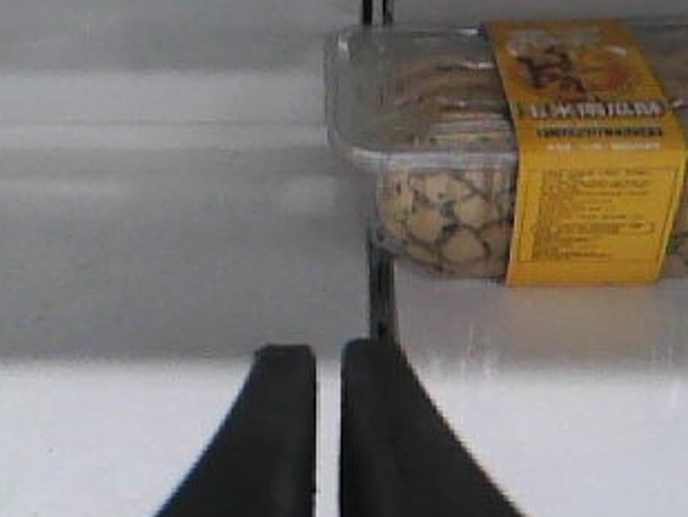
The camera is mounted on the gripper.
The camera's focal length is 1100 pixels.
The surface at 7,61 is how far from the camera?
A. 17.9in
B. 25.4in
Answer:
B. 25.4in
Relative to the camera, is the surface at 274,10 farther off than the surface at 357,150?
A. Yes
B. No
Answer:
A. Yes
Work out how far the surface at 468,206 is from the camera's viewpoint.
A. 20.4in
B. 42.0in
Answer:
A. 20.4in
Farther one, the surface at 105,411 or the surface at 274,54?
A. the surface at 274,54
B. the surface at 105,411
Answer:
A. the surface at 274,54
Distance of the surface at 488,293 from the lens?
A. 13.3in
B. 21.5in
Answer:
B. 21.5in
